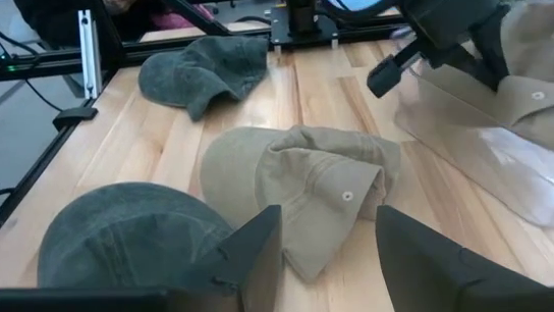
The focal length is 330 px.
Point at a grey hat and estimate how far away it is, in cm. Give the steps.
Pixel: (209, 72)
Endpoints: (146, 98), (266, 54)
Size in pixels = sqrt((266 - 146)^2 + (98 - 54)^2) = 128 px
Actual size ≈ 19.4 cm
Distance = focal length * actual size / size in pixels = 330 * 19.4 / 128 = 50.0 cm
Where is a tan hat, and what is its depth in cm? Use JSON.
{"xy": [318, 170], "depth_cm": 28.4}
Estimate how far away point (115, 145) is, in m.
0.425
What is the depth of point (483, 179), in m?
0.339
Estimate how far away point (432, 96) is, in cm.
36.6
